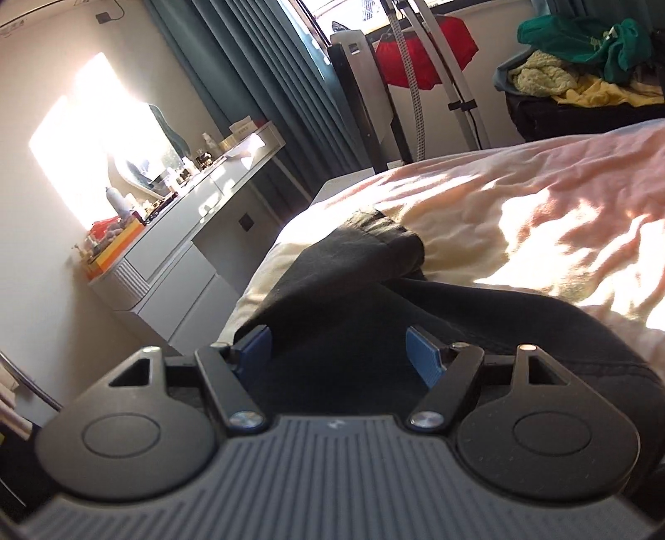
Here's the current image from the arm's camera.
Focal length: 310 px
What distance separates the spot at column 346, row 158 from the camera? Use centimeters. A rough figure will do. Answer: Estimated at 161 cm.
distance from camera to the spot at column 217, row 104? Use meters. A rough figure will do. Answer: The depth is 1.61 m.
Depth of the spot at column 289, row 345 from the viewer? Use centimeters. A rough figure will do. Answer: It's roughly 21 cm from the lens.
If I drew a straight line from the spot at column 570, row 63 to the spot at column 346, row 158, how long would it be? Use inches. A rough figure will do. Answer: That's roughly 48 in.
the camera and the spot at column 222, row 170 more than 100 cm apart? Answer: Yes.
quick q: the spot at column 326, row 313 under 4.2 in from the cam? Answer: No.
